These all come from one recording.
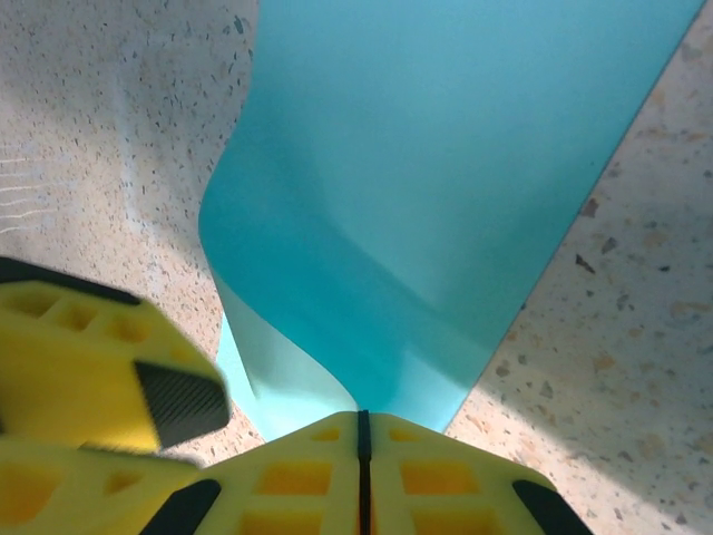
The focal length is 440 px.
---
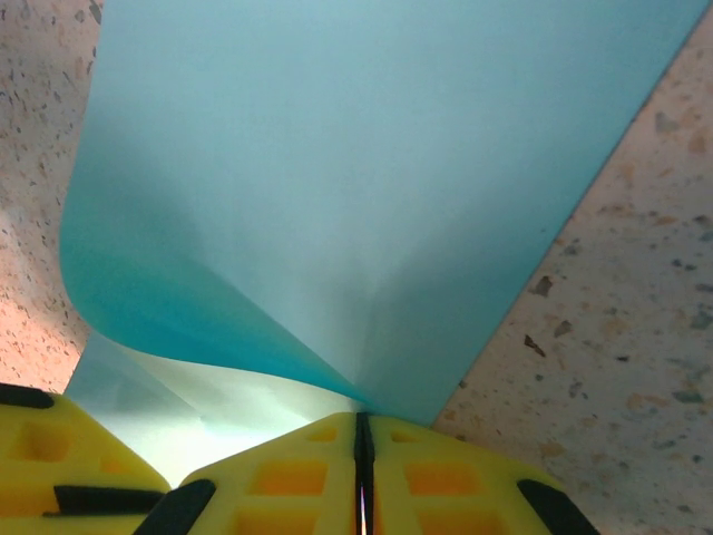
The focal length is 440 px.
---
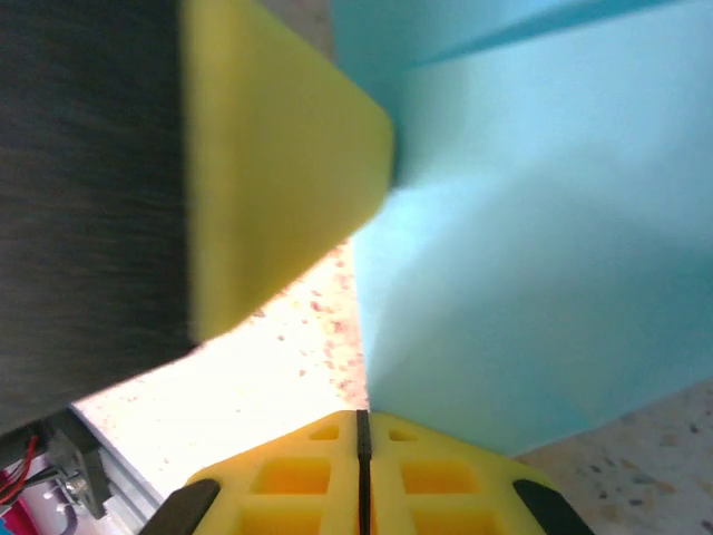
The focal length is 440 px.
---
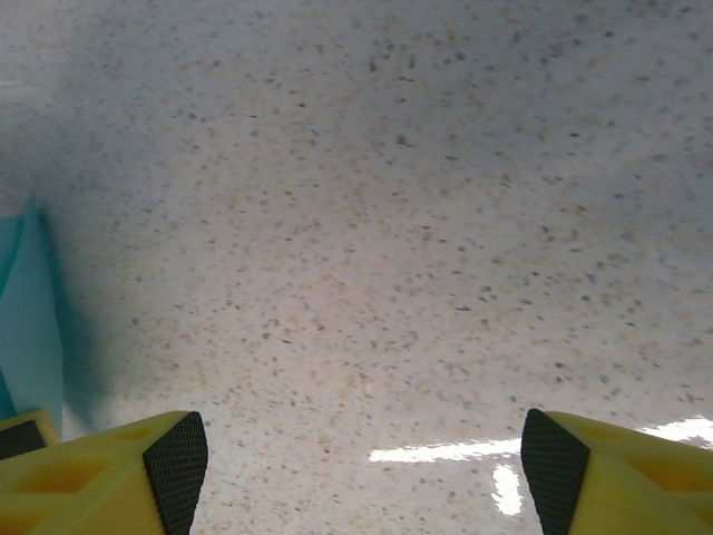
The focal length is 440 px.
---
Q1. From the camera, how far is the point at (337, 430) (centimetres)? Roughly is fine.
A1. Depth: 20 cm.

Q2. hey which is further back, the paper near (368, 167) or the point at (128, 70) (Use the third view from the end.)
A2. My answer is the point at (128, 70).

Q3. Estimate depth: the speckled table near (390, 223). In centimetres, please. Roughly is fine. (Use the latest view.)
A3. The speckled table near (390, 223) sits about 17 cm away.

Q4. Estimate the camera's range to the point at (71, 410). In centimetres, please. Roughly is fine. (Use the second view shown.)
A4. The camera is 10 cm from the point at (71, 410).

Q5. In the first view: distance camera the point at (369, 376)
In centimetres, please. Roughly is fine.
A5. That's 12 cm.

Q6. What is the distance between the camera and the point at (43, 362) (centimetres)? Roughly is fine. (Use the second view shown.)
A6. 16 cm, roughly.

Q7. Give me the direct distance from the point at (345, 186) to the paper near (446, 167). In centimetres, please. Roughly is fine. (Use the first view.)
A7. approx 3 cm

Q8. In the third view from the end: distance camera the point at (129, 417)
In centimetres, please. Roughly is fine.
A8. That's 14 cm.

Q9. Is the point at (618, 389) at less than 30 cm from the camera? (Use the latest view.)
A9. Yes

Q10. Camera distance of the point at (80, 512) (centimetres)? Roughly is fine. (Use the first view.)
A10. 7 cm, roughly.

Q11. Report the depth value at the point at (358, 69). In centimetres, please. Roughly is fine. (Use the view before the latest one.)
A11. Estimated at 7 cm.

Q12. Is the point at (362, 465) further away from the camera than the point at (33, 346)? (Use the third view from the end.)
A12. No

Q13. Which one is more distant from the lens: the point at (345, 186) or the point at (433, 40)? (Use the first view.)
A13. The point at (345, 186), it's more distant.

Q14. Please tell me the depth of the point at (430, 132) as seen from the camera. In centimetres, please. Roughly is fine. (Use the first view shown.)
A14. The camera is 9 cm from the point at (430, 132).

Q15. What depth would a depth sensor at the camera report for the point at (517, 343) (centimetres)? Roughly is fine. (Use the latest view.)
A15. The camera is 16 cm from the point at (517, 343).

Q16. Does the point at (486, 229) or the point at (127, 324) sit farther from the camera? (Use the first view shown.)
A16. The point at (127, 324), by depth.

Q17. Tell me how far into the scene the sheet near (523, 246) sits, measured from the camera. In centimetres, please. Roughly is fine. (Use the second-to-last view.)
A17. Looks like 6 cm.

